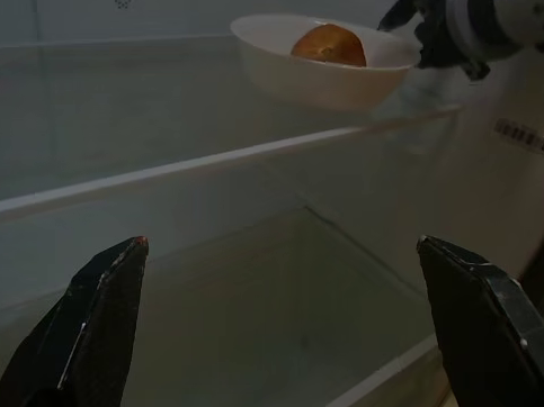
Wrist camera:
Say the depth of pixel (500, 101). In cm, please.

41.6

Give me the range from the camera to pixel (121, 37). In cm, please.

46.0

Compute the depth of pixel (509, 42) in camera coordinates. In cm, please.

29.5

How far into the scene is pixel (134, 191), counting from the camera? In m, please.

0.246

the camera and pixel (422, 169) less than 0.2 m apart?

no

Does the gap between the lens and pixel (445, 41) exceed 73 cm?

no

